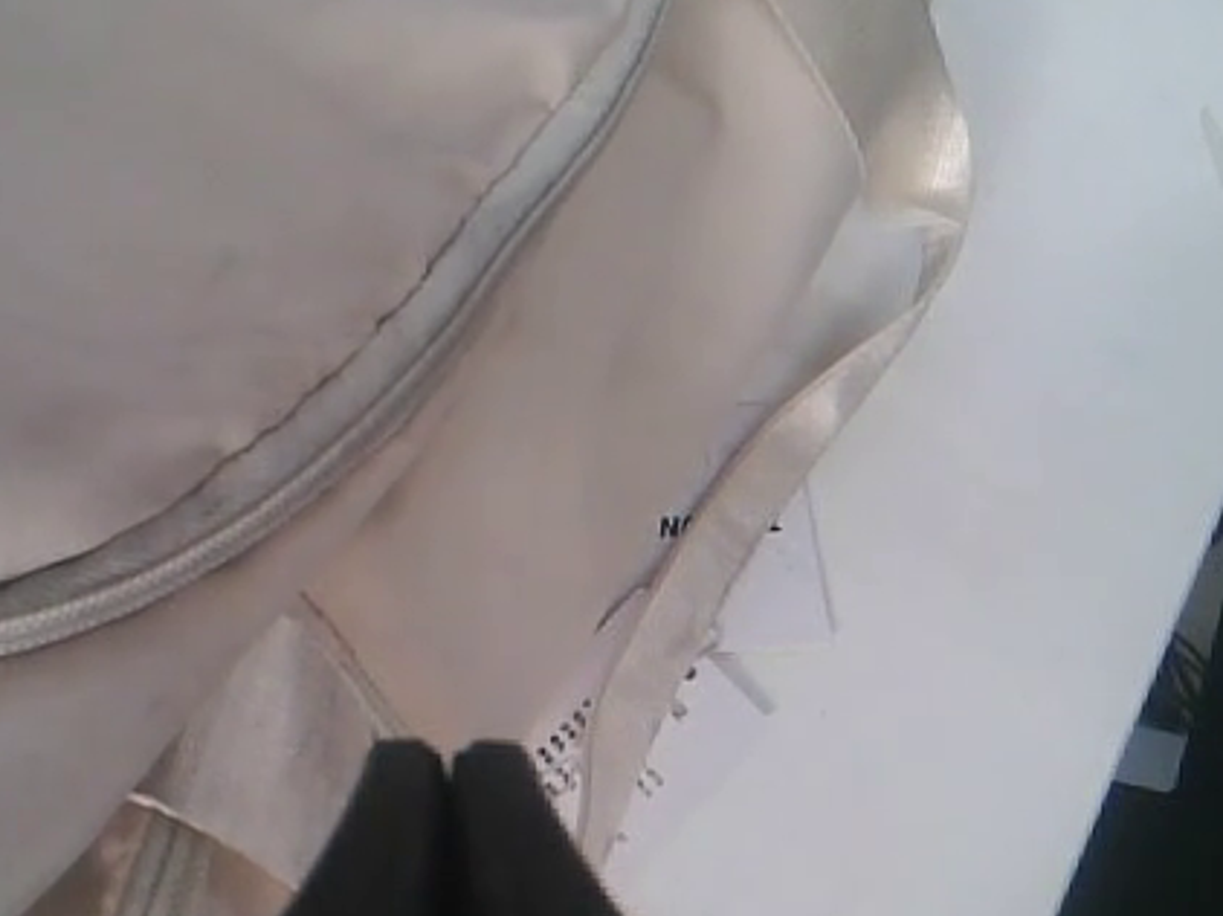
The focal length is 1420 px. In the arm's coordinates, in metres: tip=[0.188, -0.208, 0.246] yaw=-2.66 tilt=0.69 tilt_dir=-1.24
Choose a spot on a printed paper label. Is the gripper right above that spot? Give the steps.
Printed paper label: at (792, 595)
Going straight down, the gripper lands at: (311, 910)
Error right in the image ≈ 0.122 m
Error up in the image ≈ 0.080 m
Image right, in the arm's axes = (cos(yaw), sin(yaw)) = (cos(-2.66), sin(-2.66)) = (-0.886, -0.463)
Image up, in the arm's axes = (-sin(yaw), cos(yaw)) = (0.463, -0.886)
Move = error right × image right + error up × image up = 0.122 × (-0.886, -0.463) + 0.080 × (0.463, -0.886) = (-0.071, -0.127) m
Goal = tip + move = (0.188, -0.208) + (-0.071, -0.127) = (0.117, -0.335) m
Distance to move = √((-0.071)² + (-0.127)²) = 0.145 m
Lined up (within 0.02 m)? 0.145 ≥ 0.02, so no
